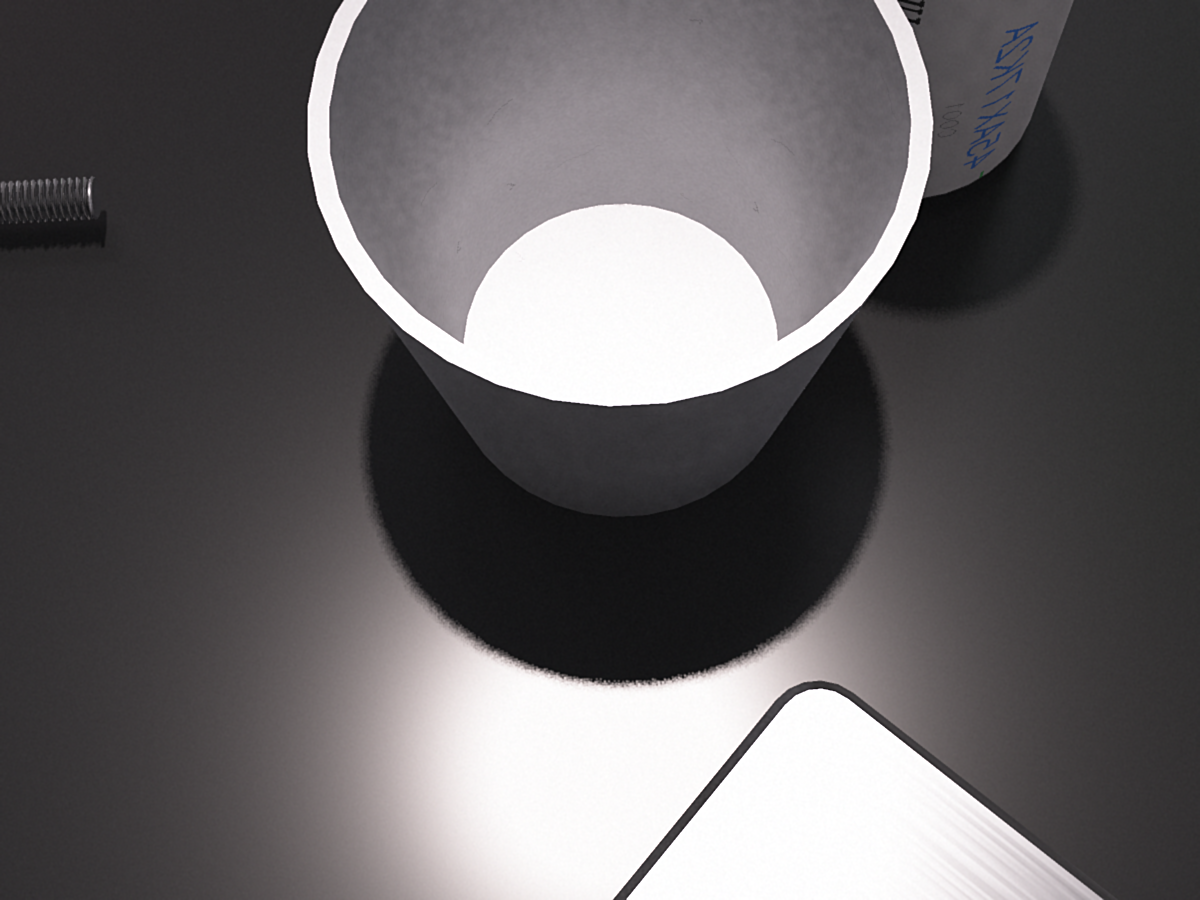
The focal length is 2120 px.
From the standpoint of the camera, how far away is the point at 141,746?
35.9 centimetres

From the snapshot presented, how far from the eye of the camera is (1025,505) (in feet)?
1.221

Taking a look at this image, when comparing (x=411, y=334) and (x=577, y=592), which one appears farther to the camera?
(x=577, y=592)

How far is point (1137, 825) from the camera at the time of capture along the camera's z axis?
1.157 ft

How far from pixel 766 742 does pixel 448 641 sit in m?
0.058

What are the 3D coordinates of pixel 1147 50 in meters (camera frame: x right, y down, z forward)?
(0.104, -0.076, 0.403)

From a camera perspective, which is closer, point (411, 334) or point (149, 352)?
point (411, 334)

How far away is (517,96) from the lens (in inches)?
13.96

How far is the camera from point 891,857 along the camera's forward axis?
0.339m

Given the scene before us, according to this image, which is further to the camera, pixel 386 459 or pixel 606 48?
pixel 386 459

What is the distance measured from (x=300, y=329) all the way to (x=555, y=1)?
8.3 centimetres

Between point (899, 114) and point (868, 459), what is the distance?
8.6cm

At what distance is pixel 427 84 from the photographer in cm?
33.4

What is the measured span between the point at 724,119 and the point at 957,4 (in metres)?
0.049

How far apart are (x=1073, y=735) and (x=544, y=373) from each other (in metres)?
0.111

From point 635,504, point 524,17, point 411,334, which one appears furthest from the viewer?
point 635,504

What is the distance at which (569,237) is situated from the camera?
0.387m

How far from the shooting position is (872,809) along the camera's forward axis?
342 millimetres

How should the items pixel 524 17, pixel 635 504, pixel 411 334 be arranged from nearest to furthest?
pixel 411 334
pixel 524 17
pixel 635 504

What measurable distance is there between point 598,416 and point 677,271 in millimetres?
96

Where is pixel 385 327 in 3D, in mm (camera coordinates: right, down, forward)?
(-39, -22, 385)

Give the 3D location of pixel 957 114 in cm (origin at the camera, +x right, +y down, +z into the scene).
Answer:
(6.1, -5.7, 35.9)

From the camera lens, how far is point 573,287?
383 mm
